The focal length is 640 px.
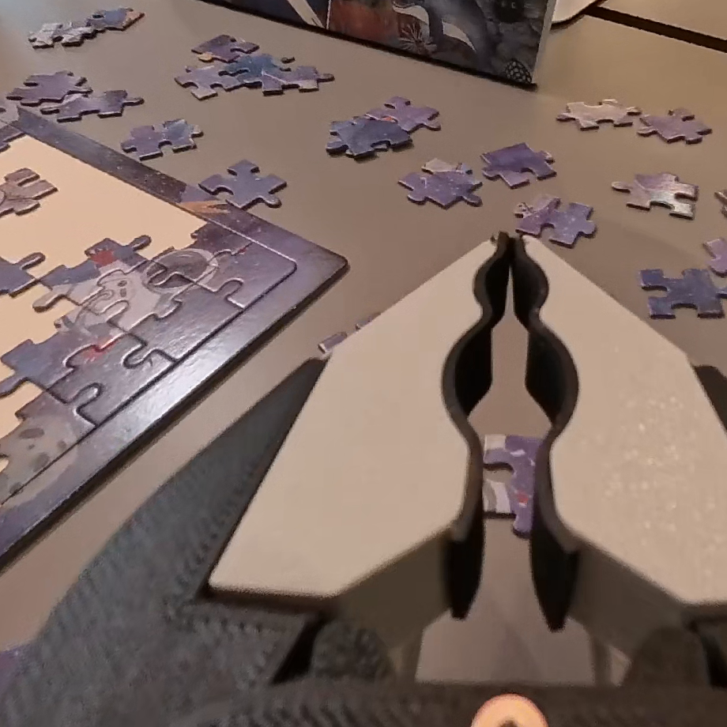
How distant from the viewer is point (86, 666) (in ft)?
0.226

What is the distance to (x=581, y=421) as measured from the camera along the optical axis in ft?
0.267

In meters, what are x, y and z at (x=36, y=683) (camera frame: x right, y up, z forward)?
(-0.027, -0.027, 0.069)

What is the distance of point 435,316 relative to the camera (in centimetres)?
10.4

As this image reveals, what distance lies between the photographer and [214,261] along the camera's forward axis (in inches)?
11.27

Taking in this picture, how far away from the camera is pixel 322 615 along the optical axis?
6.9 cm

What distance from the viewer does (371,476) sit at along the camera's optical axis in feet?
0.264

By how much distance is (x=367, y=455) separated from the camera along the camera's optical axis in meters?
0.083

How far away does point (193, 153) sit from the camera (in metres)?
0.344

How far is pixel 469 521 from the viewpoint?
0.073 meters
